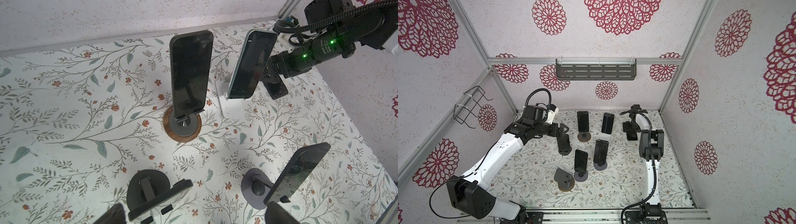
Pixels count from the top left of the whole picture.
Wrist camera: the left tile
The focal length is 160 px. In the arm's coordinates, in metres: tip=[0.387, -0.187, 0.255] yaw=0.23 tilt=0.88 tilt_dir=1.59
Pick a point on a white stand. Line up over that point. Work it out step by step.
White stand: pixel (229, 106)
Going straight down, the gripper lands at: (166, 198)
Error right in the picture ≈ 0.154 m
Error up in the picture ≈ 0.211 m
Picture right, in the arm's axes = (cos(yaw), sin(yaw)) = (cos(0.23), sin(0.23)) = (0.974, 0.228)
Picture up, in the arm's axes = (-sin(yaw), cos(yaw)) = (-0.228, 0.974)
Move = error right × picture right + error up × picture up = 0.154 × (0.974, 0.228) + 0.211 × (-0.228, 0.974) = (0.102, 0.241) m
Target = tip + move = (0.387, -0.187) + (0.102, 0.241) = (0.489, 0.054) m
Length of the move = √(0.102² + 0.241²) = 0.262 m
Lined up to begin with (within 0.02 m)? 0.262 ≥ 0.02, so no
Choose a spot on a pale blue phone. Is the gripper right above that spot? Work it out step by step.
Pale blue phone: pixel (251, 65)
Going straight down, the gripper lands at: (166, 198)
Error right in the picture ≈ 0.158 m
Error up in the picture ≈ 0.251 m
Picture right, in the arm's axes = (cos(yaw), sin(yaw)) = (cos(0.23), sin(0.23)) = (0.974, 0.228)
Picture up, in the arm's axes = (-sin(yaw), cos(yaw)) = (-0.228, 0.974)
Move = error right × picture right + error up × picture up = 0.158 × (0.974, 0.228) + 0.251 × (-0.228, 0.974) = (0.097, 0.280) m
Target = tip + move = (0.387, -0.187) + (0.097, 0.280) = (0.484, 0.093) m
Length of the move = √(0.097² + 0.280²) = 0.296 m
Lined up (within 0.02 m)? 0.296 ≥ 0.02, so no
